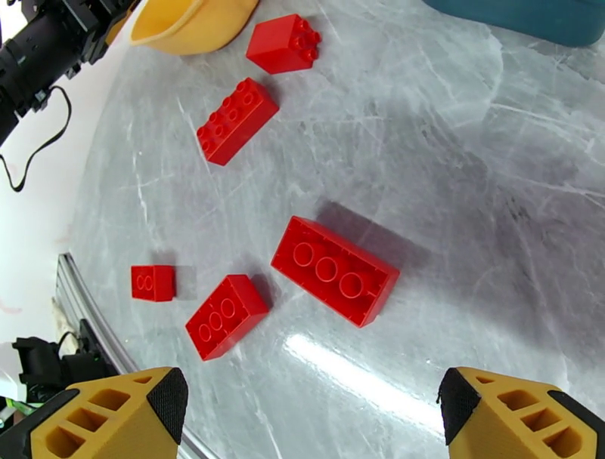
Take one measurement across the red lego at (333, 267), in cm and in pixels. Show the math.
Real span ≈ 3.3 cm
Edges: (316, 297), (349, 242)
Span in pixels = √((349 - 316)² + (297 - 242)²) = 64 px
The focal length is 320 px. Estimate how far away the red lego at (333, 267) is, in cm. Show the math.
Distance = focal length × real span / span in pixels = 320 × 3.3 / 64 = 16.5 cm
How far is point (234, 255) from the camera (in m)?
0.227
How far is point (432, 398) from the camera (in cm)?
14.7
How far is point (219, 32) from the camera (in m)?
0.234
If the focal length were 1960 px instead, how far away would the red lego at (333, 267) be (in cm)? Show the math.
Distance = focal length × real span / span in pixels = 1960 × 3.3 / 64 = 101.1 cm
